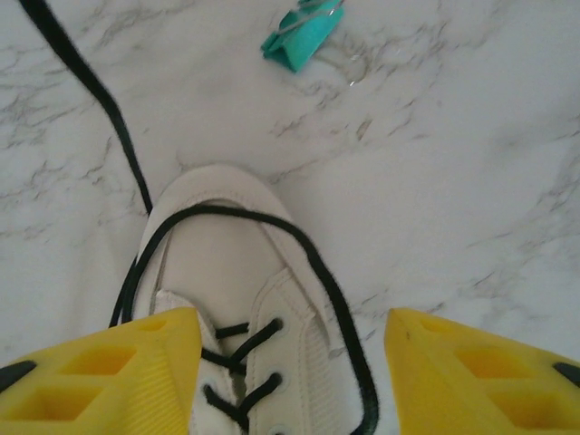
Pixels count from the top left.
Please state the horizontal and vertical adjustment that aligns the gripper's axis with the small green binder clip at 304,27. 0.5 cm right, then 6.7 cm up
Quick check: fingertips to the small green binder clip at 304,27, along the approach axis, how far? 15.3 cm
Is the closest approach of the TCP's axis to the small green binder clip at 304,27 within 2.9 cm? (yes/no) No
